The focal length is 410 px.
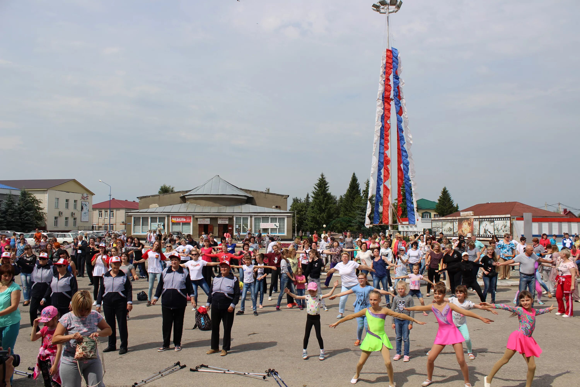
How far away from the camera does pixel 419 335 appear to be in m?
8.20

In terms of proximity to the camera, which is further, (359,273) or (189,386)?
(359,273)

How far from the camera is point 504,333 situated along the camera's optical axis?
8203 millimetres

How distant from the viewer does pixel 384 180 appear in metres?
31.3

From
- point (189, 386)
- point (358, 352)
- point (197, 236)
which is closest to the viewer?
point (189, 386)

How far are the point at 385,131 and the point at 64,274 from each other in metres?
26.8

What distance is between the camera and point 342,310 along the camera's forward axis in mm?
9578

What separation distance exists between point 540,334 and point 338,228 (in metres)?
53.6

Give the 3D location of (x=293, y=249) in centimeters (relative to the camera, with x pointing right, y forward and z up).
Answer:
(9, 1156, -157)

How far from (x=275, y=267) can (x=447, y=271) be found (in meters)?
4.78

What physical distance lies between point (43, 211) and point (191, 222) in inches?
1215

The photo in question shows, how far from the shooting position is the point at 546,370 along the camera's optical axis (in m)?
6.01

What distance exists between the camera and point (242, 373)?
5.84m

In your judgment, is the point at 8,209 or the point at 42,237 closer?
the point at 42,237

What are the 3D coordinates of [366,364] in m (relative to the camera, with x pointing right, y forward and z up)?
(1.16, 6.32, -2.61)

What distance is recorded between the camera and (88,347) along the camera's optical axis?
438 cm

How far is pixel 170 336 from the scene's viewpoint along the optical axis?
24.3 feet

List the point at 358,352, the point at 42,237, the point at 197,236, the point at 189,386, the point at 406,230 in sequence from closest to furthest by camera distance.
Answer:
the point at 189,386 → the point at 358,352 → the point at 42,237 → the point at 406,230 → the point at 197,236

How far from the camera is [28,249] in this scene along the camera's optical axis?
403 inches

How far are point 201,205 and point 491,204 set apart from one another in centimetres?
4876

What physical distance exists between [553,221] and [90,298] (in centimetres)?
2989

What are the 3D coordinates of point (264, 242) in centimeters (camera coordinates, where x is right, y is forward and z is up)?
(-222, 3550, -424)
